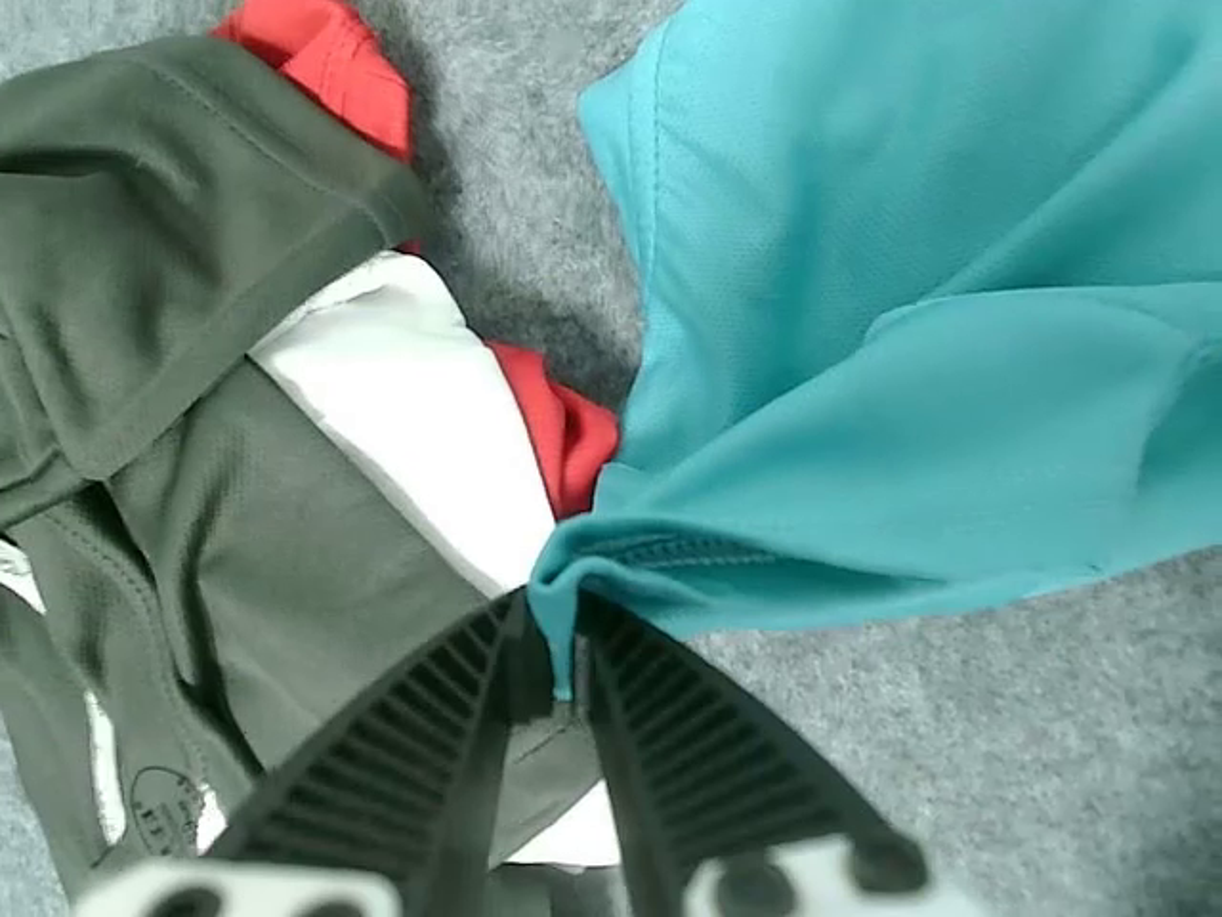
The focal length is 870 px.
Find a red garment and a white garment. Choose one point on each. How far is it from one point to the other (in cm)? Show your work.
Red garment: at (323, 48), depth ≈ 17.6 cm
White garment: at (411, 428), depth ≈ 16.7 cm
Gap across the image ≈ 7.9 cm
Depth gap = 17.6 − 16.7 = 0.9 cm
Straight-line distance = √(gap across the image² + depth gap²) = √(7.9² + 0.9²) = 8.0 cm
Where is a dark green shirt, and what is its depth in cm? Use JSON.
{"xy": [172, 247], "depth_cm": 16.8}
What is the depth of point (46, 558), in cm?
18.4
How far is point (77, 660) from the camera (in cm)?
18.5
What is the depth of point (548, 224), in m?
0.19
